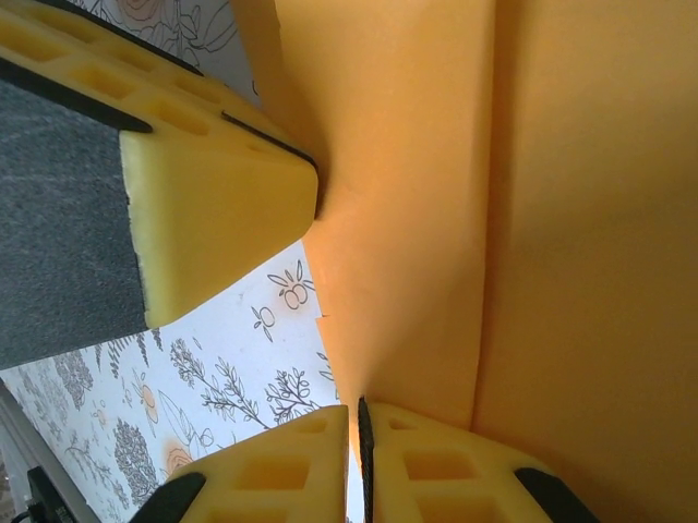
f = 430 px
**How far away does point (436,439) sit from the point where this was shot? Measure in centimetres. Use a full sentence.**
In camera coordinates, point (436,439) has a depth of 7.2 cm.

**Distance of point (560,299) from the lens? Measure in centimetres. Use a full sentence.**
Point (560,299) is at a depth of 6.5 cm.

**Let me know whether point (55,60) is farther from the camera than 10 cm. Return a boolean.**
false

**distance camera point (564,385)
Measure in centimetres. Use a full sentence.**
From the lens, point (564,385) is about 6.7 cm away.

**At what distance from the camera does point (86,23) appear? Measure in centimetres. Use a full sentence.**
Point (86,23) has a depth from the camera of 8.1 cm.

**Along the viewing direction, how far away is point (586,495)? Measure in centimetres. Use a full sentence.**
The camera is separated from point (586,495) by 6.8 cm.

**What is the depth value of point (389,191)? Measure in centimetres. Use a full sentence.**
The depth of point (389,191) is 7.9 cm.

